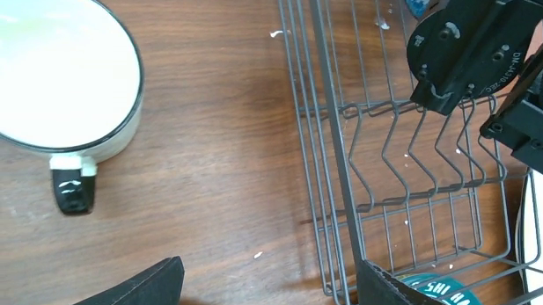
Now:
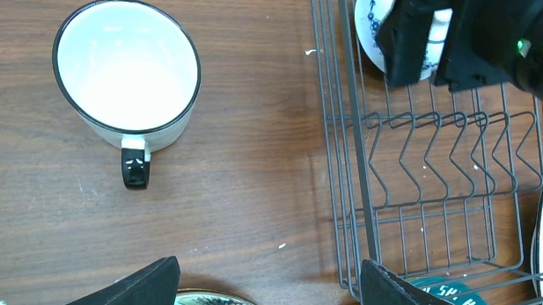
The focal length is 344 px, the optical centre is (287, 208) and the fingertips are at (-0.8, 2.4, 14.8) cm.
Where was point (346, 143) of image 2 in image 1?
[322, 136]
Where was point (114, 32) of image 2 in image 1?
[24, 21]
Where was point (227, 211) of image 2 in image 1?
[193, 222]
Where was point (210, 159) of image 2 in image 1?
[169, 165]
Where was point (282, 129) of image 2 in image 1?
[249, 125]
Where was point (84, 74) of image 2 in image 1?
out of view
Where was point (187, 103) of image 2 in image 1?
[131, 107]
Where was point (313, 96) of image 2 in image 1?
[283, 84]
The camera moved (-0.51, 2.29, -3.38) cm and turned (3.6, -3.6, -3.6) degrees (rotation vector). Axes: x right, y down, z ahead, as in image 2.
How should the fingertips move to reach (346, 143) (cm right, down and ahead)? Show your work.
In image 1: (322, 136)
Lens distortion: small
With the camera's turn undone = (322, 136) rotated by (-3.6, 3.6, 3.6) degrees = (347, 161)
Parallax in y = 161 - 143 = 18 px
Pixels from centre = 161 - 208 = -47 px
Depth = (focal length × move down - pixels from centre × move ahead) / parallax = (344 × 2.29 - (-47) × (-3.38)) / 18 = (787.76 - 158.86) / 18 = 628.9 / 18 = 34.9 cm
Right of the camera = (x - centre x) × depth / focal length = (346 - 287) × 34.9 / 344 = 6.0 cm
Down from the camera = (y - centre y) × depth / focal length = (143 - 208) × 34.9 / 344 = -6.6 cm
Offset = (right, down, depth) - fingertips = (6.0, -6.6, 34.9) - (-0.8, 2.4, 14.8) = (6.8, -9.0, 20.1) cm
Between the fingers? no
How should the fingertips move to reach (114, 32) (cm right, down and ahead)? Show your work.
In image 1: (24, 21)
Lens distortion: small
With the camera's turn undone = (24, 21) rotated by (-3.6, 3.6, 3.6) degrees = (75, 41)
Parallax in x = 75 - 114 = -39 px
Pixels from centre = 75 - 287 = -212 px
Depth = (focal length × move right - pixels from centre × move ahead) / parallax = (344 × (-0.51) - (-212) × (-3.38)) / (-39) = (-175.44 - 716.56) / (-39) = -892 / (-39) = 22.9 cm
Right of the camera ≈ -11.6 cm
Down from the camera ≈ -11.9 cm
Offset = (right, down, depth) - fingertips = (-11.6, -11.9, 22.9) - (-0.8, 2.4, 14.8) = (-10.8, -14.3, 8.1) cm
Between the fingers? no
